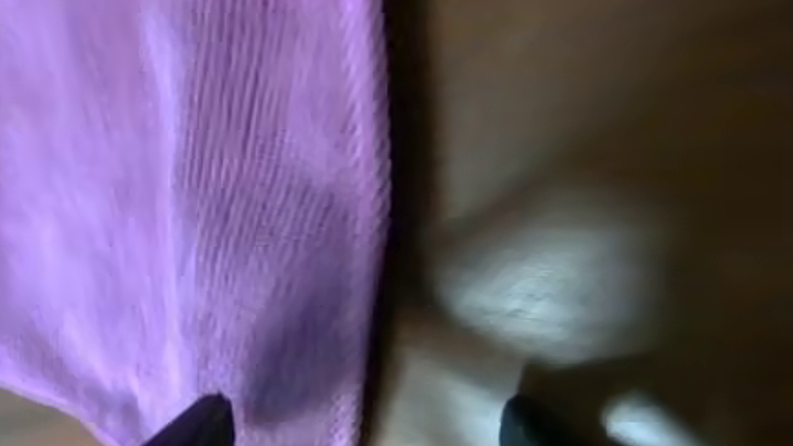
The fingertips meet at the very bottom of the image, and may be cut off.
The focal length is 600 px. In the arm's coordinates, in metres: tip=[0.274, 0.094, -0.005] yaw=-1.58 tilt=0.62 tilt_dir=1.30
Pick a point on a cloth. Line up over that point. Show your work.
Cloth: at (86, 145)
Spot straight below the gripper: (407, 403)
Error right in the image ~ -0.094 m
Error up in the image ~ 0.038 m
Image right, in the arm's axes = (cos(yaw), sin(yaw)) = (cos(-1.58), sin(-1.58)) = (-0.009, -1.000)
Image up, in the arm's axes = (-sin(yaw), cos(yaw)) = (1.000, -0.009)
Move = error right * image right + error up * image up = -0.094 * (-0.009, -1.000) + 0.038 * (1.000, -0.009) = (0.039, 0.094) m
Target = tip + move = (0.274, 0.094) + (0.039, 0.094) = (0.313, 0.188) m
Distance to move = sqrt(0.039**2 + 0.094**2) = 0.102 m
Already lined up (within 0.02 m)? 0.102 >= 0.02, so no
